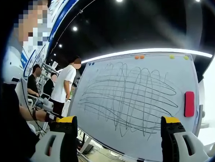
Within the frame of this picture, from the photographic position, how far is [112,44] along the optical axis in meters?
2.404

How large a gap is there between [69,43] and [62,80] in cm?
258.5

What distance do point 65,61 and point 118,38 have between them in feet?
12.155

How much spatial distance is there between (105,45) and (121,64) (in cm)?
234.2

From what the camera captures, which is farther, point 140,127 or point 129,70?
point 129,70

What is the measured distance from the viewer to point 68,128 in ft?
0.225

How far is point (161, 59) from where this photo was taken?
0.359 metres

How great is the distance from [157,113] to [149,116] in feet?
0.123

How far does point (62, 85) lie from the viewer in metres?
1.140

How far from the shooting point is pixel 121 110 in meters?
0.361

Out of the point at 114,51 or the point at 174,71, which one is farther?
the point at 114,51

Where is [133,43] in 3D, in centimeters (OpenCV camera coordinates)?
(77.8, -117.4, 207.6)

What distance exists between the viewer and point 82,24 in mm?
1922

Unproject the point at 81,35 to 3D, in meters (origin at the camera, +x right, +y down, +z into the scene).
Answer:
(-1.004, -1.697, 2.356)

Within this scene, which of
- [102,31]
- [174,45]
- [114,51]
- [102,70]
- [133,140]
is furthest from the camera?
[114,51]

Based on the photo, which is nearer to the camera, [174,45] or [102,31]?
[174,45]

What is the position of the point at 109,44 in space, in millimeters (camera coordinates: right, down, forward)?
(47, -1285, 2441)

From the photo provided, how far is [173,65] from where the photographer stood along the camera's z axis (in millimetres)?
297

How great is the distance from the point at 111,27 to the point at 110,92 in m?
2.149

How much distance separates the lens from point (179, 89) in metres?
0.241

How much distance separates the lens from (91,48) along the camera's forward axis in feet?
9.438

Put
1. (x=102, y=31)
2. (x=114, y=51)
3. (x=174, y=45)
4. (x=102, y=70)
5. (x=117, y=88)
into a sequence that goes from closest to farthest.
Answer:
(x=117, y=88)
(x=102, y=70)
(x=174, y=45)
(x=102, y=31)
(x=114, y=51)

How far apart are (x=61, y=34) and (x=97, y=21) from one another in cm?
188.7
